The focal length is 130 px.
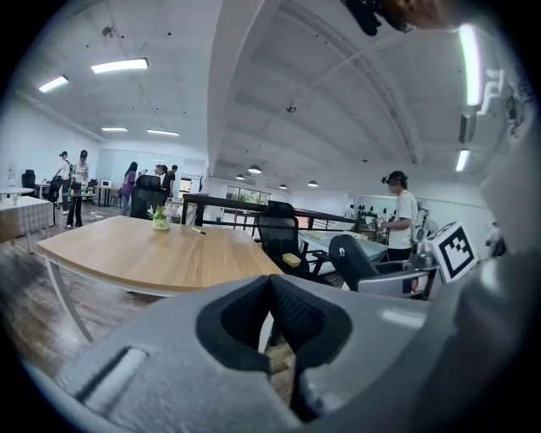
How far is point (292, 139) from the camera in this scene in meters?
4.09

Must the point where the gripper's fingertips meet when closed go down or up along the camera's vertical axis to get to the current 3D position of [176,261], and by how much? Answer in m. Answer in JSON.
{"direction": "down", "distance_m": 0.143}

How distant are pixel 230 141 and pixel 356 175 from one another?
5698 millimetres

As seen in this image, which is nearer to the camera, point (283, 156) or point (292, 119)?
point (292, 119)

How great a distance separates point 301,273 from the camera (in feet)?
3.26

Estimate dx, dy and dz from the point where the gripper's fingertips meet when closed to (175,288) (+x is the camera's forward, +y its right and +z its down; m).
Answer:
(0.193, -0.296, 0.175)

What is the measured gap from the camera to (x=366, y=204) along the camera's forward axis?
223.90 inches

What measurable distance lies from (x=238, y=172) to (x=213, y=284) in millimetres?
6801

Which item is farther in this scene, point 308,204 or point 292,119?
point 308,204

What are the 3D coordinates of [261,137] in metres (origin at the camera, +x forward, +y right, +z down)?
(4.149, -0.286, -2.749)

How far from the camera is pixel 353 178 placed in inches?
205.67

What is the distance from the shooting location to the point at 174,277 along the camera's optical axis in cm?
34.0

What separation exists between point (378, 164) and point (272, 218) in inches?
232.34

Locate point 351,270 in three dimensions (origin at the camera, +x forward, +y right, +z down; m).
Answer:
(0.169, 0.127, 0.088)

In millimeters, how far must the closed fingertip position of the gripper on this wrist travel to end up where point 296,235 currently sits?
1268

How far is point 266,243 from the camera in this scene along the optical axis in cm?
114.4

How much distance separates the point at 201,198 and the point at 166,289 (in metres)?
0.92

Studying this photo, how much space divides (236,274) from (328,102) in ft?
12.05

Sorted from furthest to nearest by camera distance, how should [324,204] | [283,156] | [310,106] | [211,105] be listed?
[324,204]
[283,156]
[310,106]
[211,105]

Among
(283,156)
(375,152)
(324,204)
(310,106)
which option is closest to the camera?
(310,106)

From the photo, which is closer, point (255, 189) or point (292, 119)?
point (292, 119)

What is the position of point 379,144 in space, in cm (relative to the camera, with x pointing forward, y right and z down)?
(309.2, 359.6, -230.0)

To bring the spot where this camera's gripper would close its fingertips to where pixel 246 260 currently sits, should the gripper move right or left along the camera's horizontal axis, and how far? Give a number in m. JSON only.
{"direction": "left", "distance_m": 0.124}

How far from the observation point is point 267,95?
2.39 metres

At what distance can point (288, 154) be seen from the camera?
200.30 inches

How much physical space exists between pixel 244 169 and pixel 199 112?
3705 mm

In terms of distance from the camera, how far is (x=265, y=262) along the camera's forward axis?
61.6 centimetres
